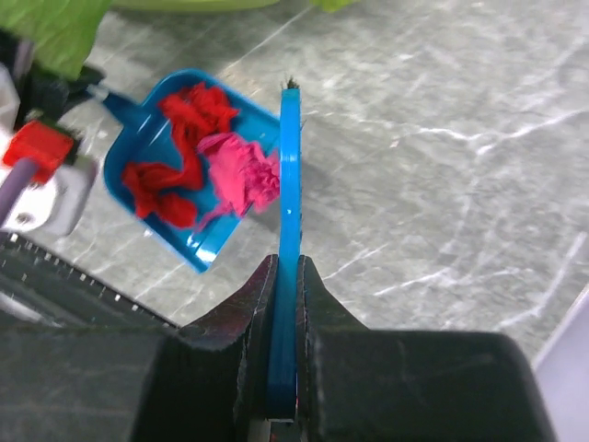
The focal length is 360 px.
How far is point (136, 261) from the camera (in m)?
0.375
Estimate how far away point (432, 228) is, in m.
0.374
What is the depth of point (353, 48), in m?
0.350
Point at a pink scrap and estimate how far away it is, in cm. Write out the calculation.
Location: (244, 177)
Endpoints: (238, 134), (238, 215)
Apparent size = 215 - 134 = 81 px
Physical size ~ 5.8 cm
Distance from the camera = focal length * physical size / apparent size = 360 * 5.8 / 81 = 25.8 cm
